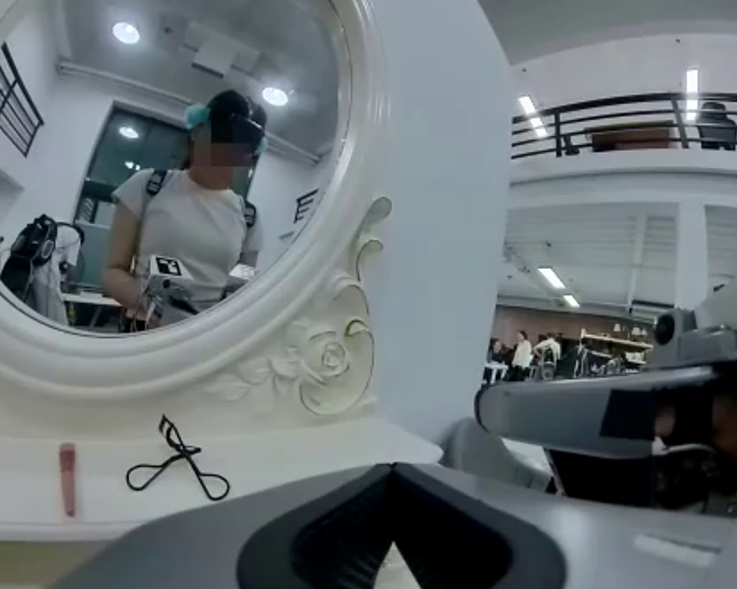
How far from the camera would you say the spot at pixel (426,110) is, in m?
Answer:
0.478 metres
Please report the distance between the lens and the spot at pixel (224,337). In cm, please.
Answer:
24.7 centimetres
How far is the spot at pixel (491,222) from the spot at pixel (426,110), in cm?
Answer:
34.6 centimetres
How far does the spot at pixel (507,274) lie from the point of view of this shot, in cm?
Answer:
369.6 centimetres
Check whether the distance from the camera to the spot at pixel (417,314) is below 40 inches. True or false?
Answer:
true
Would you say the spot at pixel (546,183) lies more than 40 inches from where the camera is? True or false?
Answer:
true
